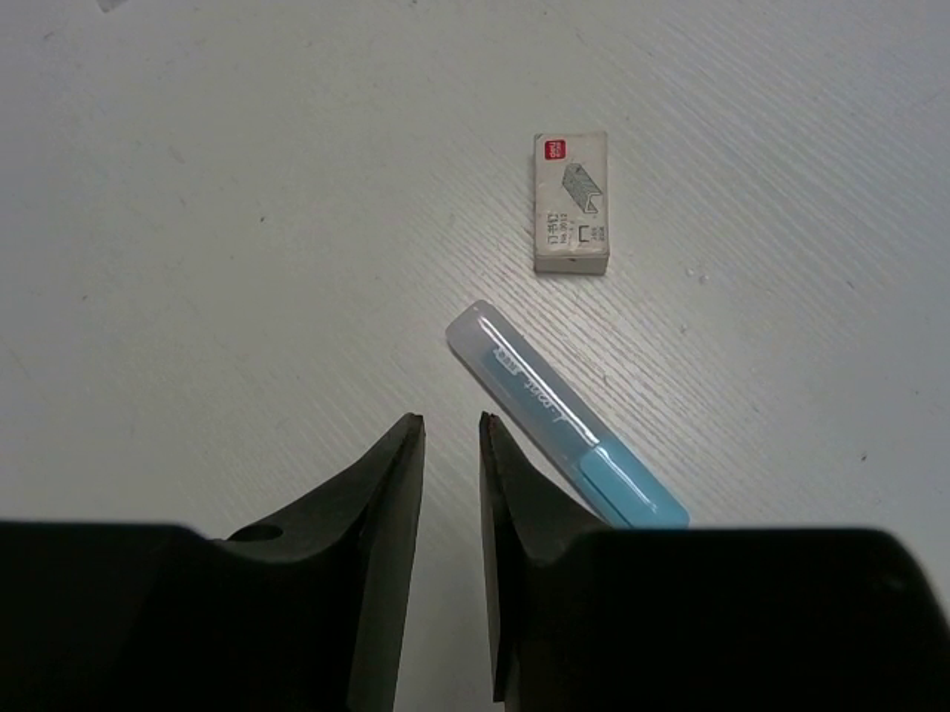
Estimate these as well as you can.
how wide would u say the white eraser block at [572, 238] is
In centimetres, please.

2.8

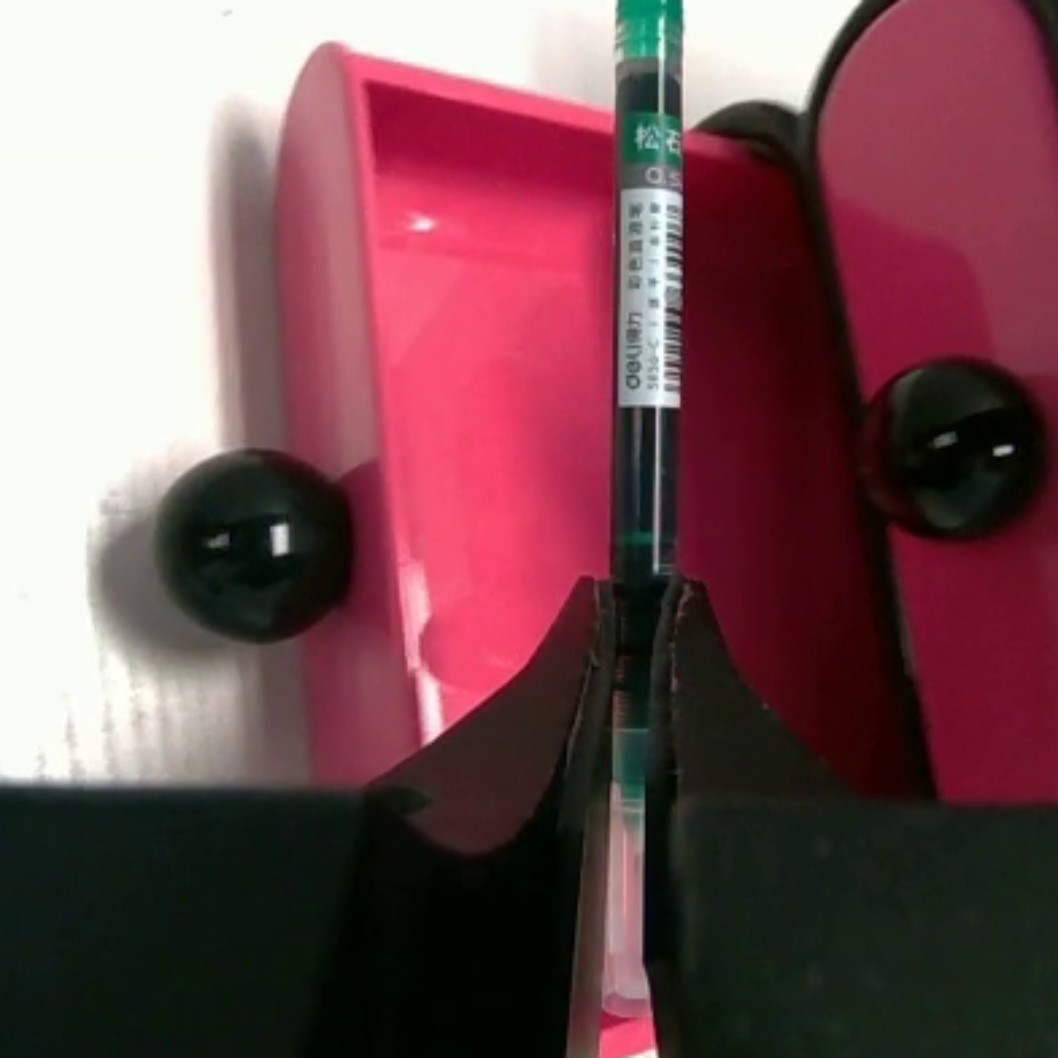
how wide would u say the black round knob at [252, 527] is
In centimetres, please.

2.8

